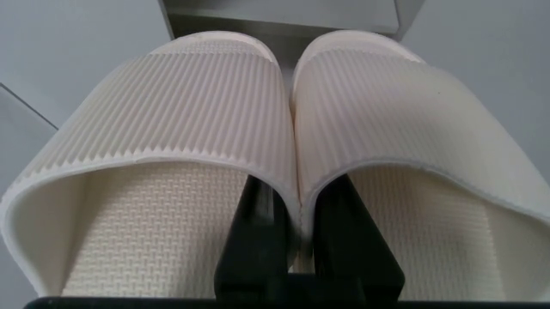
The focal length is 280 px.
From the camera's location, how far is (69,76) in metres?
0.35

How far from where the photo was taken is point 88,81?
0.35 m

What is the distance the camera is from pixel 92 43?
0.976ft

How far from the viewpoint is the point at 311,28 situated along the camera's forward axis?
0.26m

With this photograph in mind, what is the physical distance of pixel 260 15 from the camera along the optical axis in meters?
0.25

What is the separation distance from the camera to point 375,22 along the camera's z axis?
0.837 ft

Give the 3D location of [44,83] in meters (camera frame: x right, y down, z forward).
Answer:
(-0.298, -0.091, 0.360)

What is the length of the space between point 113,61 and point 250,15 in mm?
177

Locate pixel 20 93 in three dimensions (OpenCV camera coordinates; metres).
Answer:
(-0.348, -0.082, 0.381)

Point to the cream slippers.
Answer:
[206,120]

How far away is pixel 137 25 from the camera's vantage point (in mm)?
275

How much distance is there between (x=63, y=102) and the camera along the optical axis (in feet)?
1.29
